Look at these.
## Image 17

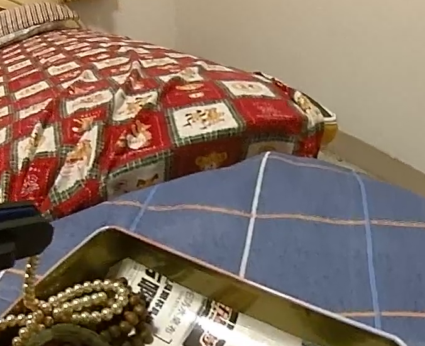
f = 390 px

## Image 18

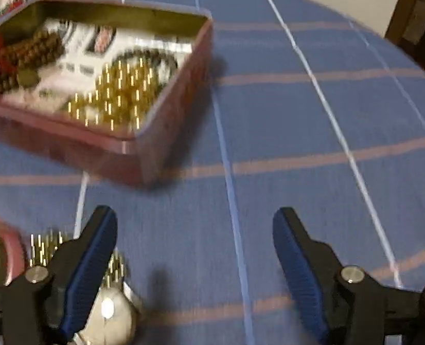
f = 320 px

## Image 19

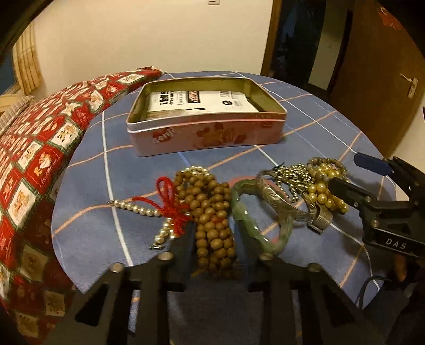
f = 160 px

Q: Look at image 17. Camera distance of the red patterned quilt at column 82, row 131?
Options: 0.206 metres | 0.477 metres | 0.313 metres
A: 0.477 metres
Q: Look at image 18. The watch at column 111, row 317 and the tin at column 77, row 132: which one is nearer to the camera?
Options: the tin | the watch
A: the watch
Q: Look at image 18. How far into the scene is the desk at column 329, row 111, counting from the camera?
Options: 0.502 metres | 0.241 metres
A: 0.241 metres
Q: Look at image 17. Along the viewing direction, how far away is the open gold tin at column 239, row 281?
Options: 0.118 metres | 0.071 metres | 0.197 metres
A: 0.197 metres
